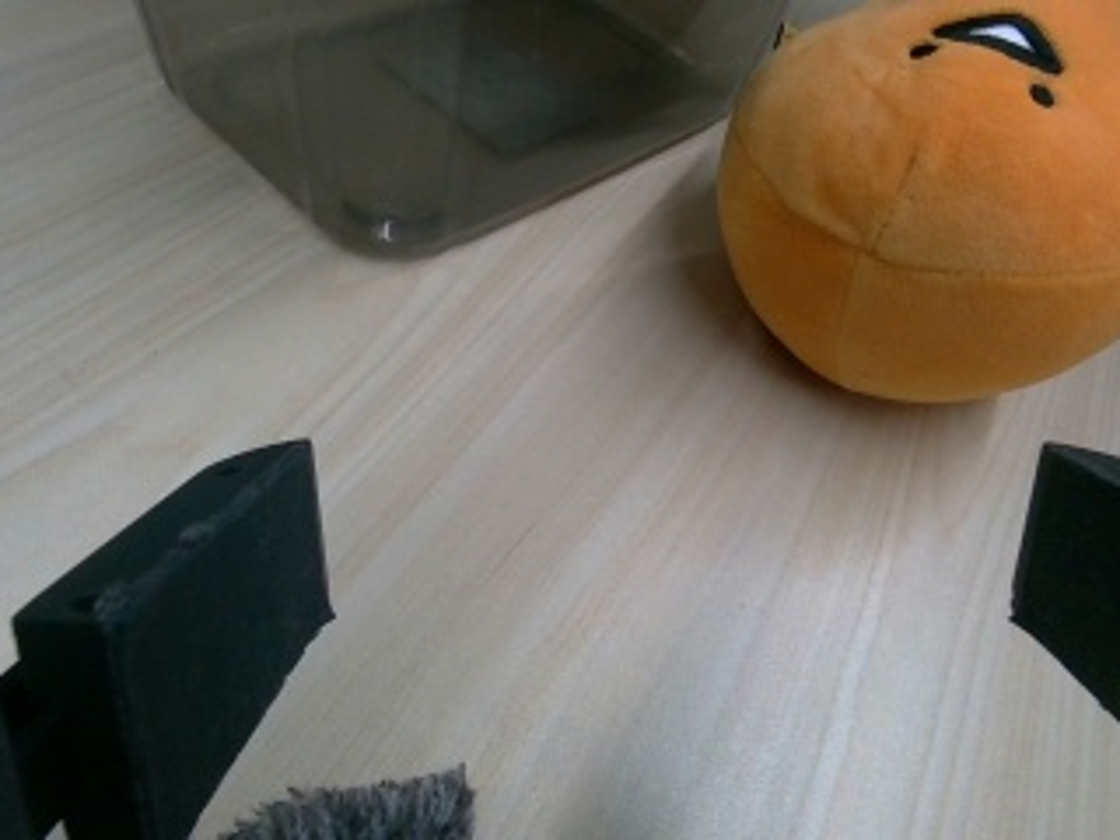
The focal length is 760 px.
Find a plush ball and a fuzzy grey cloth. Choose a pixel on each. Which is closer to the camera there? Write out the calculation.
Plush ball: pixel (974, 173), depth ≈ 15.7 cm
Fuzzy grey cloth: pixel (418, 810), depth ≈ 12.6 cm
Depths: 12.6 < 15.7
Closer: fuzzy grey cloth
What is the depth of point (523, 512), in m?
0.182
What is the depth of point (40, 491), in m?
0.161
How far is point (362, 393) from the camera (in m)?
0.193
